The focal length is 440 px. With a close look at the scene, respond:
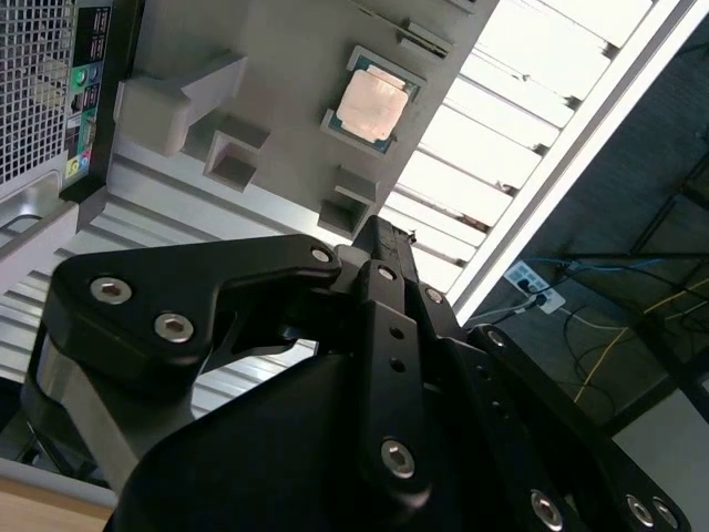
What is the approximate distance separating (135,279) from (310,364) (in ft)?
0.115

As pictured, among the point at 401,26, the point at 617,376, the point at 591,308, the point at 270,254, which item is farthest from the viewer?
the point at 617,376

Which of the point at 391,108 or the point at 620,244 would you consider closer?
the point at 391,108

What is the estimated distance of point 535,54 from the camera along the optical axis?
314 millimetres

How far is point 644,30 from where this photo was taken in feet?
0.992

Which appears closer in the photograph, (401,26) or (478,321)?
(401,26)

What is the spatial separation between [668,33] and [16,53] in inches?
15.99

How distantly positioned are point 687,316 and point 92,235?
5.592ft

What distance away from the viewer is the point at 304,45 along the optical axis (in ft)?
1.020

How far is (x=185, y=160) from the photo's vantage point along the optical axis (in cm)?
36.5

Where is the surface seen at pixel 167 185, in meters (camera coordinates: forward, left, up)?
(0.378, 0.160, 0.068)

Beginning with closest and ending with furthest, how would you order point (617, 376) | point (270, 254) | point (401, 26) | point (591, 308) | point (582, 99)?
point (270, 254) < point (401, 26) < point (582, 99) < point (591, 308) < point (617, 376)

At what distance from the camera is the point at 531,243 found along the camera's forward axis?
51.68 inches

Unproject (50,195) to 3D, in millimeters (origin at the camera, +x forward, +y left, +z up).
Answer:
(313, 218, 49)

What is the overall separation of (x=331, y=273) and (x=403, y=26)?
257 mm

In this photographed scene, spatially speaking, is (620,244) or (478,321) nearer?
(620,244)

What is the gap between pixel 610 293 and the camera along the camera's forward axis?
4.521 feet

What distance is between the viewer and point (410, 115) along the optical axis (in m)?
0.332

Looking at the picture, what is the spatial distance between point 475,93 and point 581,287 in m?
1.220

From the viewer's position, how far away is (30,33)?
231mm

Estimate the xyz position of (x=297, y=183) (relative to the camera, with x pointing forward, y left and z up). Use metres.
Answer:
(0.366, 0.046, 0.067)

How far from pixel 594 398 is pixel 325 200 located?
1714 millimetres

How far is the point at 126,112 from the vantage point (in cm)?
20.3
